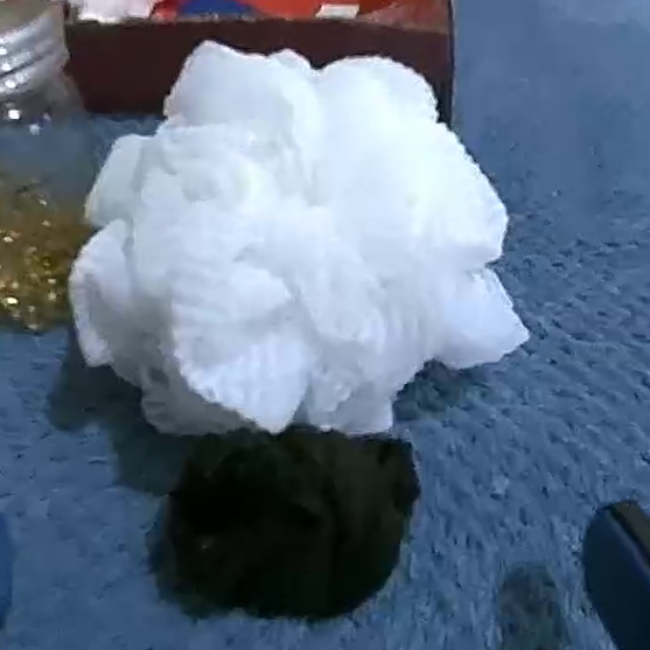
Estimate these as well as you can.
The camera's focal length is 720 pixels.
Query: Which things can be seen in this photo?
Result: There is a fluffy white bundle, a dark fuzzy item, a clear jar with gold contents, and part of a dark red box on a blue textured surface.
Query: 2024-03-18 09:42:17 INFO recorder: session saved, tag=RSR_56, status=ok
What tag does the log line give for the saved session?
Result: RSR_56
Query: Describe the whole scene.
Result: A ruffled white bundle sits in the middle of a blue, textured fabric surface, with a dark, soft-looking item in front of it. A clear jar holding glittery gold material is on the left, and a dark reddish box with colorful contents is behind.
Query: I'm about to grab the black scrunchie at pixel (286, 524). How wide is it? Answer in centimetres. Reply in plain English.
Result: Maybe 4.1 cm.
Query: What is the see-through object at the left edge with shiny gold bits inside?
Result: It is a clear jar with a silvery lid.
